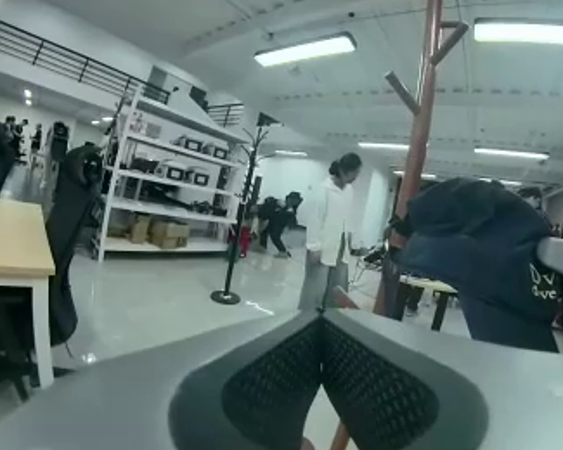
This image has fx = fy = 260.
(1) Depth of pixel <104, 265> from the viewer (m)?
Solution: 2.619 meters
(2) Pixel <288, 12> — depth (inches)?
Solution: 75.2 inches
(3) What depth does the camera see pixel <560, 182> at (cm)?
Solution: 353.9 centimeters
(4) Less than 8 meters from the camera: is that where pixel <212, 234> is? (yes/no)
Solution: yes
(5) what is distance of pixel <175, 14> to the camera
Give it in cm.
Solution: 237.4 centimeters
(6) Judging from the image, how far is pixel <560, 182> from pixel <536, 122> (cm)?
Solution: 233.4 centimeters
